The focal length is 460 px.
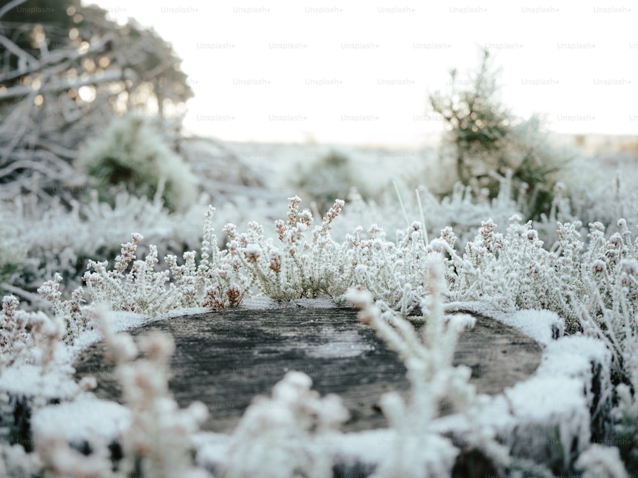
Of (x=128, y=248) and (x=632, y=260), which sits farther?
(x=128, y=248)

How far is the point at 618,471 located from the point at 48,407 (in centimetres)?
148

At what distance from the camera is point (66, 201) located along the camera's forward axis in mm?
6680

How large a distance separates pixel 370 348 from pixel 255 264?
75 cm

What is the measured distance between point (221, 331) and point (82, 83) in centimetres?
719

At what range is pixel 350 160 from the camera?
22.8 ft

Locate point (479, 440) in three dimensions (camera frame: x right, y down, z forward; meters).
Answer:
(0.39, 0.49, 1.11)

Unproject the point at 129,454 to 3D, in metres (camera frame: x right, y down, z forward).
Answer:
(-0.40, 0.45, 0.97)

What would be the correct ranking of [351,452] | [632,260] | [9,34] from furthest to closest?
[9,34]
[632,260]
[351,452]

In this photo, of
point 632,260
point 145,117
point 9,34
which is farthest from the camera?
point 9,34

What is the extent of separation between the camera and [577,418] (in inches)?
47.5

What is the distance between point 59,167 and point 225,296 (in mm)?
6242

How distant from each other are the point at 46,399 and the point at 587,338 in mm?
1757

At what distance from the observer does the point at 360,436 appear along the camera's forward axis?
1.12m

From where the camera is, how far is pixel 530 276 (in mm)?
2117

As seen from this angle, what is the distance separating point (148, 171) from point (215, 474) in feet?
17.4

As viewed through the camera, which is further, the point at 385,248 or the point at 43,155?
the point at 43,155

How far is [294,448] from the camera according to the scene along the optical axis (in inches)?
40.4

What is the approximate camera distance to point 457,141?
480 centimetres

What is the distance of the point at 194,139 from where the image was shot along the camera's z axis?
7.81m

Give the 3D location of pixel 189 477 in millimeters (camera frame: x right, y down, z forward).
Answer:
(-257, 473, 918)

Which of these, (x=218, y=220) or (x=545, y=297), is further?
(x=218, y=220)

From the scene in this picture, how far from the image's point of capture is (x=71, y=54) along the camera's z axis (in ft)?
22.8
